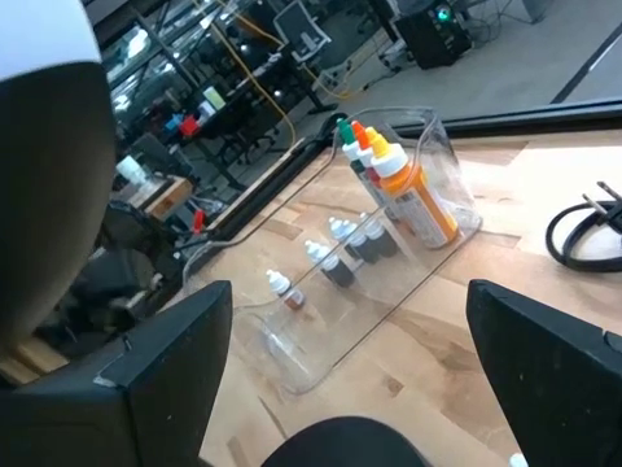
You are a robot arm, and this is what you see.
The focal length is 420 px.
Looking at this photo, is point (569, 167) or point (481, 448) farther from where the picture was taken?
Point (569, 167).

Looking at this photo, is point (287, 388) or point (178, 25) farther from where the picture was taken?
Point (178, 25).

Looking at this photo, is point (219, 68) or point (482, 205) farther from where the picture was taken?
Point (219, 68).

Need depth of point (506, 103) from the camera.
Approx. 2.341m.

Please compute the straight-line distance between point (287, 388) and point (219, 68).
Approx. 4.411m.

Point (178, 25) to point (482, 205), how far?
Approx. 4.395m.

